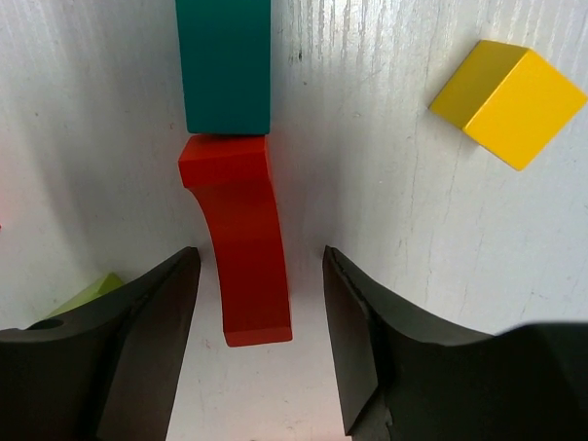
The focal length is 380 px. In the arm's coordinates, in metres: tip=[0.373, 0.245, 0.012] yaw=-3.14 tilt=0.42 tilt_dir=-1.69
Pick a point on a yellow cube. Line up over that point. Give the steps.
Yellow cube: at (507, 102)
Spot straight below the gripper: (260, 255)
Error right in the image ≈ 0.067 m
Error up in the image ≈ 0.064 m
Image right, in the arm's axes = (cos(yaw), sin(yaw)) = (cos(-3.14), sin(-3.14)) = (-1.000, -0.002)
Image up, in the arm's axes = (-sin(yaw), cos(yaw)) = (0.002, -1.000)
Move = error right × image right + error up × image up = 0.067 × (-1.000, -0.002) + 0.064 × (0.002, -1.000) = (-0.067, -0.064) m
New position = tip + move = (0.373, 0.245) + (-0.067, -0.064) = (0.306, 0.181) m
Length of the move = √((-0.067)² + (-0.064)²) = 0.093 m
Already lined up (within 0.02 m)? 0.093 ≥ 0.02, so no
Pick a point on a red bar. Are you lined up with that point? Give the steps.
Red bar: at (242, 237)
Spot straight below the gripper: (260, 255)
Error right in the image ≈ -0.006 m
Error up in the image ≈ 0.017 m
Image right, in the arm's axes = (cos(yaw), sin(yaw)) = (cos(-3.14), sin(-3.14)) = (-1.000, -0.002)
Image up, in the arm's axes = (-sin(yaw), cos(yaw)) = (0.002, -1.000)
Move = error right × image right + error up × image up = -0.006 × (-1.000, -0.002) + 0.017 × (0.002, -1.000) = (0.006, -0.017) m
New position = tip + move = (0.373, 0.245) + (0.006, -0.017) = (0.379, 0.228) m
Length of the move = √(0.006² + (-0.017)²) = 0.018 m
Lined up (within 0.02 m)? 0.018 < 0.02, so yes
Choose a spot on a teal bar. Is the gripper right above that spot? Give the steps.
Teal bar: at (223, 52)
Spot straight below the gripper: (260, 255)
Error right in the image ≈ -0.010 m
Error up in the image ≈ 0.075 m
Image right, in the arm's axes = (cos(yaw), sin(yaw)) = (cos(-3.14), sin(-3.14)) = (-1.000, -0.002)
Image up, in the arm's axes = (-sin(yaw), cos(yaw)) = (0.002, -1.000)
Move = error right × image right + error up × image up = -0.010 × (-1.000, -0.002) + 0.075 × (0.002, -1.000) = (0.010, -0.075) m
New position = tip + move = (0.373, 0.245) + (0.010, -0.075) = (0.383, 0.170) m
Length of the move = √(0.010² + (-0.075)²) = 0.076 m
Lined up (within 0.02 m)? 0.076 ≥ 0.02, so no
